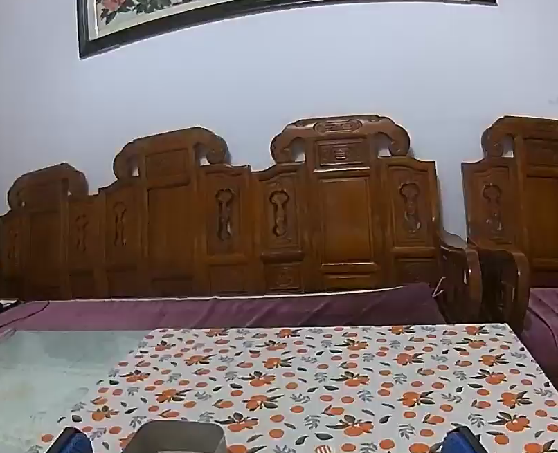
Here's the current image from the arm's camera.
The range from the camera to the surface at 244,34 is 1.64 m.
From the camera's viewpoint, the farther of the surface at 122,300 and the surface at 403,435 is the surface at 122,300.
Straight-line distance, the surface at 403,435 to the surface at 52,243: 1.85 m.
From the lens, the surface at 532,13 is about 1.38 m away.
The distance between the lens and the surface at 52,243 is 1.85 m.
